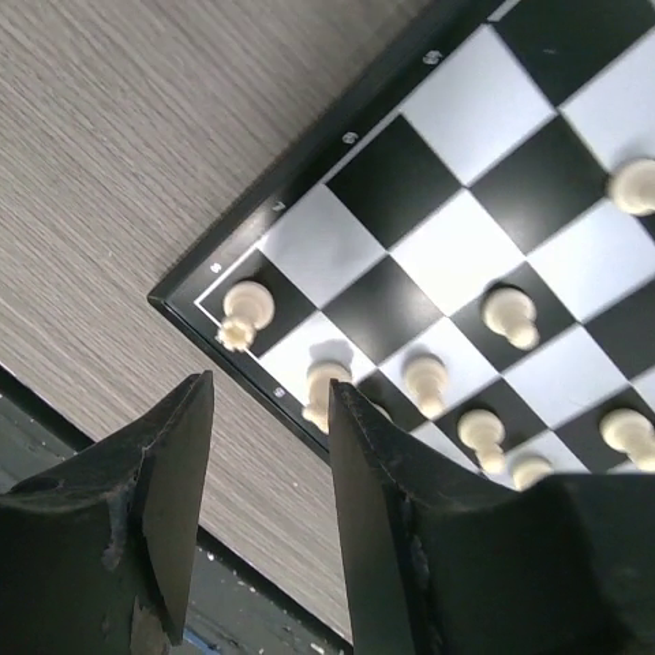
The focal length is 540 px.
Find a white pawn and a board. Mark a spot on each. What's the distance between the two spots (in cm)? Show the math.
White pawn: pixel (644, 187), depth: about 15.2 cm
Board: pixel (456, 173), depth: about 16.5 cm
Difference in the image plane: about 5.1 cm
Depth difference = 16.5 - 15.2 = 1.3 cm
Straight-line distance = sqrt(difference in the image plane^2 + depth difference^2) = sqrt(5.1^2 + 1.3^2) = 5.3 cm
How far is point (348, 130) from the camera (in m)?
0.164
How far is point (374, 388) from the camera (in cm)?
20.3
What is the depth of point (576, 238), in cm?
16.8
